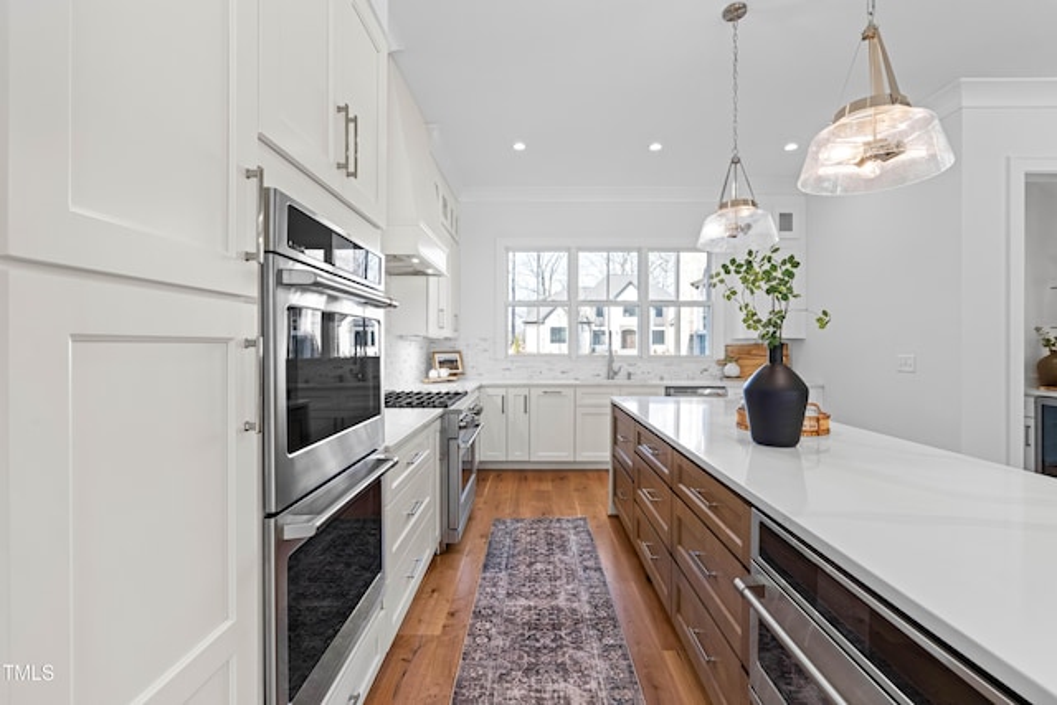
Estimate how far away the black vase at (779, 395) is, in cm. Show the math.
Opposite edges: (778, 342), (778, 447)
Real size ≈ 35.9 cm
Size in the image = 447 - 342 = 105 px
Focal length ≈ 510 px
Distance from the camera = focal length * real size / size in the image = 510 * 35.9 / 105 = 174.4 cm
